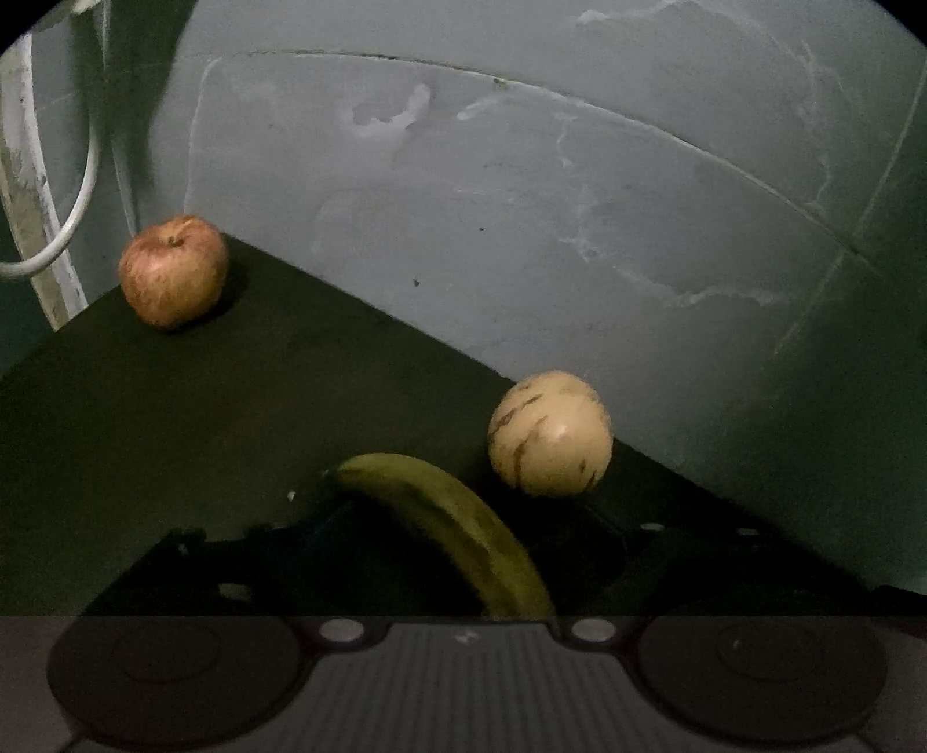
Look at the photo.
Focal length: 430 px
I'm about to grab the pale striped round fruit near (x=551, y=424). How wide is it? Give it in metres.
Close to 0.049 metres.
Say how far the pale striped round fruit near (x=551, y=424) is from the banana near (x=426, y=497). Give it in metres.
The distance is about 0.052 metres.
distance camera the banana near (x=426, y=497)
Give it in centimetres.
The camera is 14.4 centimetres from the banana near (x=426, y=497).
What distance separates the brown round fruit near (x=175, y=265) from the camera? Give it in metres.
The depth is 0.174 metres.
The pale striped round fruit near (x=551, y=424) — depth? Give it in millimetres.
Around 155 millimetres.
